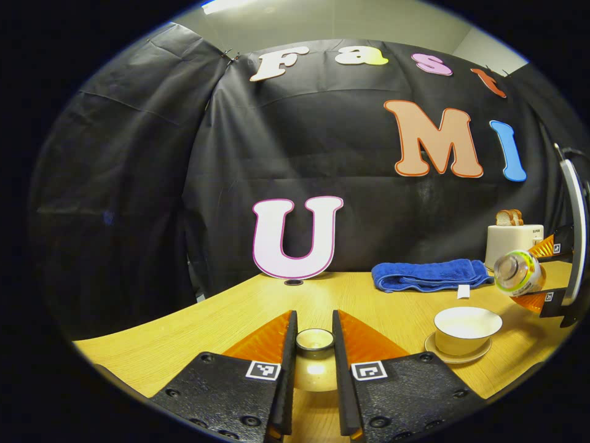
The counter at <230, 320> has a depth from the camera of 30.7 centimeters.
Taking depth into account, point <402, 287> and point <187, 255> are 75.3 centimeters apart.
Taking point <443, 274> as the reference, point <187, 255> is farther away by 28.7 centimeters.
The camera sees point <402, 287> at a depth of 42.1 centimeters.
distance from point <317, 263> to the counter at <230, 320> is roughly 36.5 centimeters
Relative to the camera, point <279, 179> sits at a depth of 66.9 centimeters.
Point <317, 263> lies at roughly 61.3 centimeters from the camera.
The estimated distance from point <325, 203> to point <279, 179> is 18.4 centimeters.
